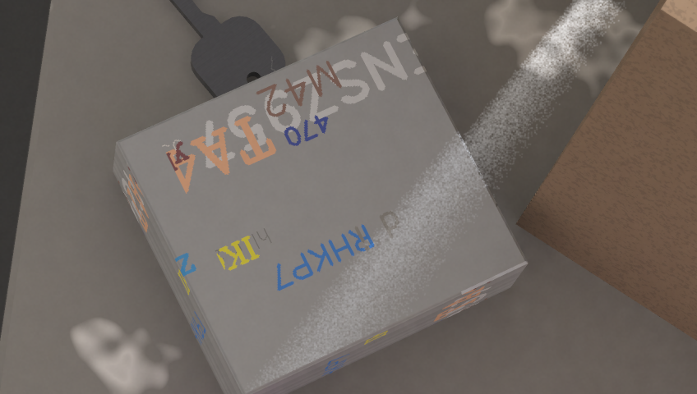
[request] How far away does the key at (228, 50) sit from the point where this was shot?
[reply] 71.4cm
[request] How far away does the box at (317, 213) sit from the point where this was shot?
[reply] 67.9cm
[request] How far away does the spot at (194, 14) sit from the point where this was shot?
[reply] 71.6cm
